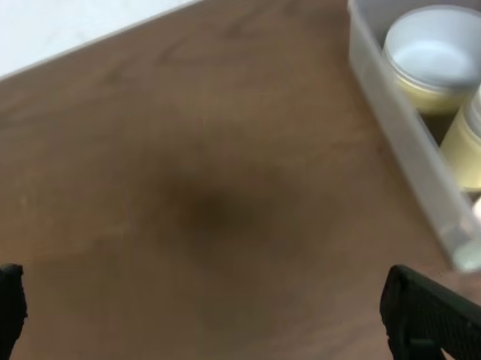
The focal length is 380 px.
Operator: The spoon at (473, 255) closer than 100 millimetres to the fingertips?
Robot: No.
